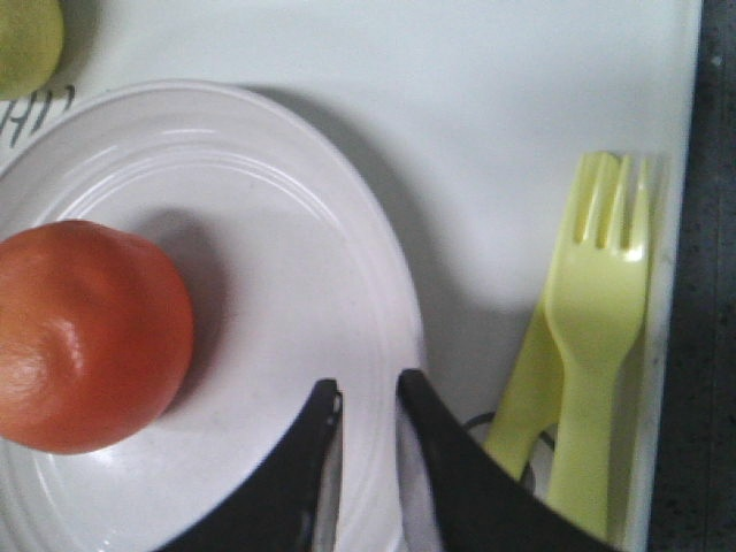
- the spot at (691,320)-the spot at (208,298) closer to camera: The spot at (691,320).
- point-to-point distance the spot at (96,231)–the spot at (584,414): 15 cm.
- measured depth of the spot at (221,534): 6 cm.
